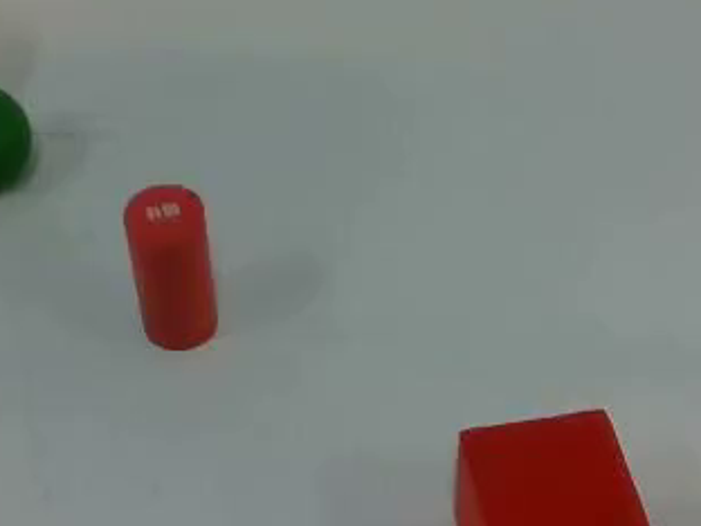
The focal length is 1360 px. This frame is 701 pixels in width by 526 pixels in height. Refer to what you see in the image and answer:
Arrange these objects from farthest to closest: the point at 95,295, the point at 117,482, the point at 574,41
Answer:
the point at 574,41
the point at 95,295
the point at 117,482

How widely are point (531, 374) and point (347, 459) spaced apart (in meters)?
0.08

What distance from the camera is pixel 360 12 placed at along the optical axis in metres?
0.66

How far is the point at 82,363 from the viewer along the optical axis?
51.3 centimetres

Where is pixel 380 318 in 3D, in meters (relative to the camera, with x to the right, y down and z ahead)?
(0.012, 0.021, 0.523)

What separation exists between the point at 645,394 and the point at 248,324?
150 mm

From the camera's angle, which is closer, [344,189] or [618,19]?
[344,189]

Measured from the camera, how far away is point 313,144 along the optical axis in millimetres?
595

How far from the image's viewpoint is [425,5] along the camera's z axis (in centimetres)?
66.0

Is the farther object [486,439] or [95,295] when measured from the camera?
[95,295]

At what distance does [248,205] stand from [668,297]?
173 mm

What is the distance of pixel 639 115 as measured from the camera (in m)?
0.60

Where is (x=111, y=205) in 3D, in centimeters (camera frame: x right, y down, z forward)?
(-10.0, -2.4, 57.3)

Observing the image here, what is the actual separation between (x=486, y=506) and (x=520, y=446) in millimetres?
25

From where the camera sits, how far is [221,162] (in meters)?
0.59

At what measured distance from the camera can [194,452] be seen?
481 mm

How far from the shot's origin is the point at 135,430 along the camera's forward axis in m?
0.49

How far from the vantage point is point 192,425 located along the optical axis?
1.607 ft

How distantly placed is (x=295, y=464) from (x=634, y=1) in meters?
0.30

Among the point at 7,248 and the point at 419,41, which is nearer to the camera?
the point at 7,248

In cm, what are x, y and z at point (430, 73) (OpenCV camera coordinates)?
(3.6, -8.5, 62.5)

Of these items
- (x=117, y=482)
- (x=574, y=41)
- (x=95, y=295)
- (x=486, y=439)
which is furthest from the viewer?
(x=574, y=41)

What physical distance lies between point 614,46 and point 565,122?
0.06 meters
